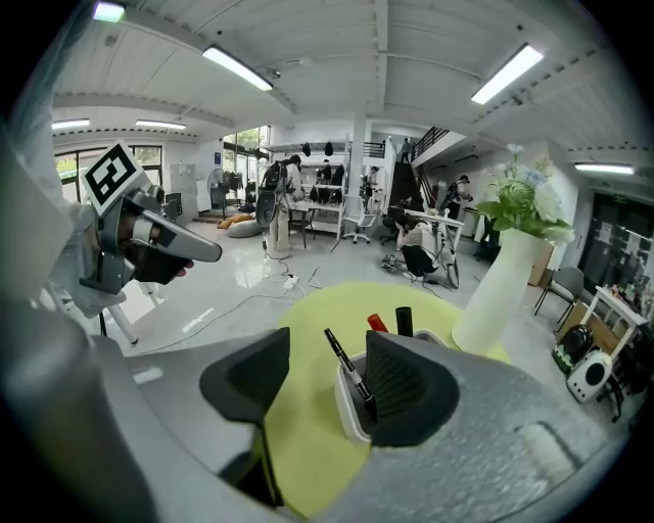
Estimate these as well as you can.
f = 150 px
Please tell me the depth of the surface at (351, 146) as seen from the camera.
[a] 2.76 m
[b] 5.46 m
[a] 2.76 m
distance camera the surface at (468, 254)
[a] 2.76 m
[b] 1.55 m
[a] 2.76 m
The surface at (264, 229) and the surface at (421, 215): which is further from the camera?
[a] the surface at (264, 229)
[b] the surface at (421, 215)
[a] the surface at (264, 229)
